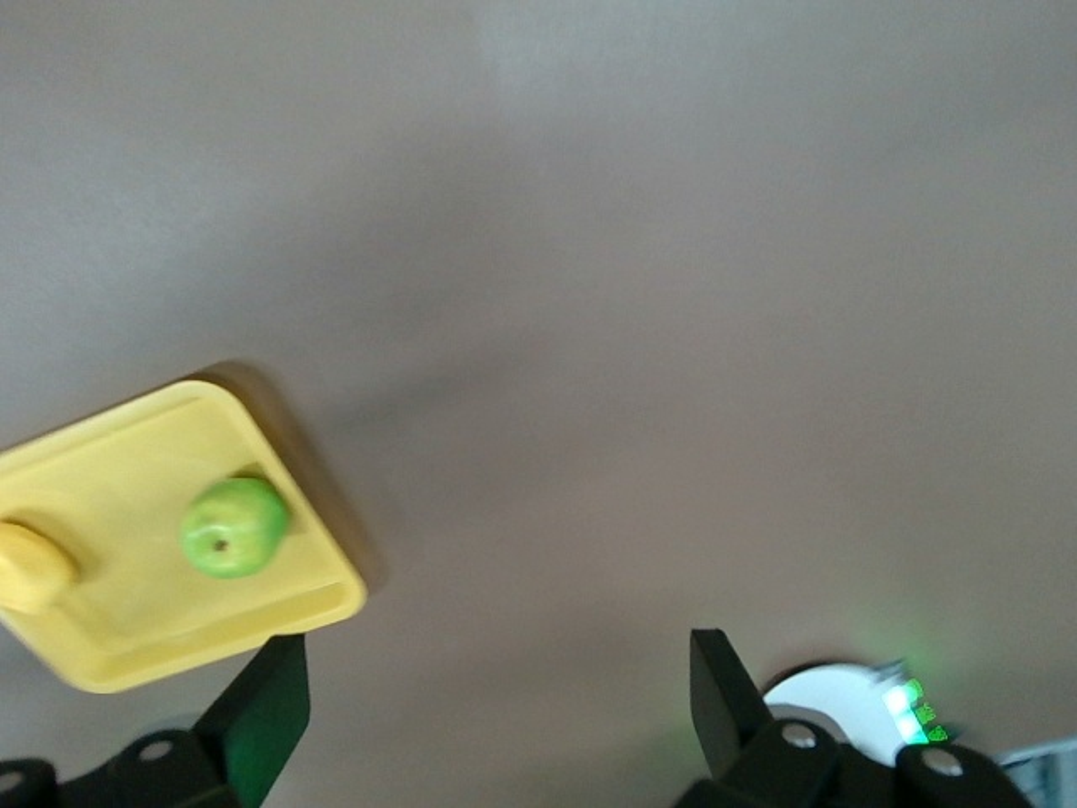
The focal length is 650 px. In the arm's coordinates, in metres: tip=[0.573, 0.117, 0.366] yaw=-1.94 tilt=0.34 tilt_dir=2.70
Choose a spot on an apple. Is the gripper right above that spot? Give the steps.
Apple: pixel (233, 529)
Spot straight below the gripper: (533, 270)
Gap right in the image ~ -0.242 m
Gap up in the image ~ -0.187 m
Image right, in the arm's axes = (cos(yaw), sin(yaw)) = (cos(-1.94), sin(-1.94)) = (-0.361, -0.933)
Image up, in the arm's axes = (-sin(yaw), cos(yaw)) = (0.933, -0.361)
Move = gap right * image right + gap up * image up = -0.242 * (-0.361, -0.933) + (-0.187) * (0.933, -0.361) = (-0.087, 0.293) m
Target = tip + move = (0.573, 0.117) + (-0.087, 0.293) = (0.486, 0.410) m
Length of the move = sqrt((-0.087)**2 + 0.293**2) = 0.306 m
Lined up (within 0.02 m)? 0.306 >= 0.02, so no
